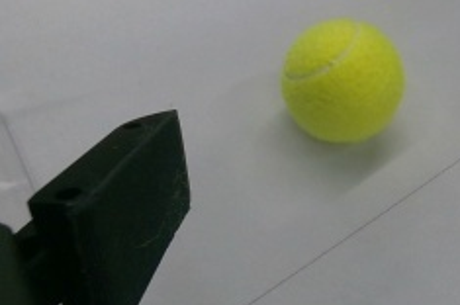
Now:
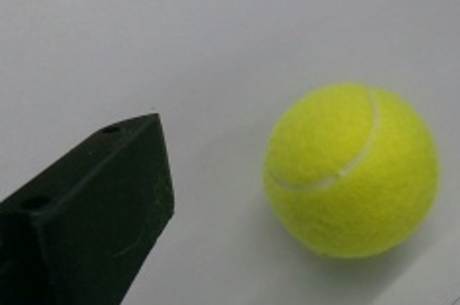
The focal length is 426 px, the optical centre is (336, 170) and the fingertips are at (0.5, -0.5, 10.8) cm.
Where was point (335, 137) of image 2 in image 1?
[331, 42]
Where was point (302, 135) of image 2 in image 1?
[309, 43]
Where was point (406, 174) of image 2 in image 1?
[377, 67]
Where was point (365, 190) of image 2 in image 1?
[349, 73]
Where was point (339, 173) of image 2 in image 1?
[332, 62]
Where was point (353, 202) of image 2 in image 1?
[341, 81]
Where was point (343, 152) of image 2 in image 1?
[335, 49]
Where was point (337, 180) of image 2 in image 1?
[331, 67]
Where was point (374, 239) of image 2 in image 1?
[358, 114]
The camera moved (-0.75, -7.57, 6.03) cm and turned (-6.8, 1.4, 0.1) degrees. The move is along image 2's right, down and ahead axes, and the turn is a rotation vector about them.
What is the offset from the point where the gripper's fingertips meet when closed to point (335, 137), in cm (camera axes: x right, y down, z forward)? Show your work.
In image 1: (331, 42)
Lens distortion: small
Without the rotation = (331, 42) rotated by (6.8, -1.4, -0.1) degrees = (320, -16)
Parallax in y = -16 − 137 = -153 px
Pixels from centre = -16 − 170 = -186 px
Depth = (focal length × move down − pixels from centre × move ahead) ÷ parallax = (426 × (-7.57) − (-186) × 6.03) ÷ (-153) = (-3224.82 − (-1121.58)) ÷ (-153) = -2103.24 ÷ (-153) = 13.7 cm
Right of the camera = (x − centre x) × depth ÷ focal length = (335 − 336) × 13.7 ÷ 426 = 0.0 cm
Down from the camera = (y − centre y) × depth ÷ focal length = (137 − 170) × 13.7 ÷ 426 = -1.1 cm
Offset = (right, down, depth) − fingertips = (0.0, -1.1, 13.7) − (0.5, -0.5, 10.8) = (-0.5, -0.6, 2.9) cm
Is that point where the fingertips would close? no
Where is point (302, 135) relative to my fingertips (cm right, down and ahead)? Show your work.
In image 1: (309, 43)
Lens distortion: small
Without the rotation = (309, 43) rotated by (6.8, -1.4, -0.1) degrees = (297, -15)
Parallax in y = -15 − 135 = -150 px
Pixels from centre = -15 − 170 = -185 px
Depth = (focal length × move down − pixels from centre × move ahead) ÷ parallax = (426 × (-7.57) − (-185) × 6.03) ÷ (-150) = (-3224.82 − (-1115.55)) ÷ (-150) = -2109.27 ÷ (-150) = 14.1 cm
Right of the camera = (x − centre x) × depth ÷ focal length = (302 − 336) × 14.1 ÷ 426 = -1.1 cm
Down from the camera = (y − centre y) × depth ÷ focal length = (135 − 170) × 14.1 ÷ 426 = -1.2 cm
Offset = (right, down, depth) − fingertips = (-1.1, -1.2, 14.1) − (0.5, -0.5, 10.8) = (-1.6, -0.7, 3.3) cm
Is that point where the fingertips would close? no
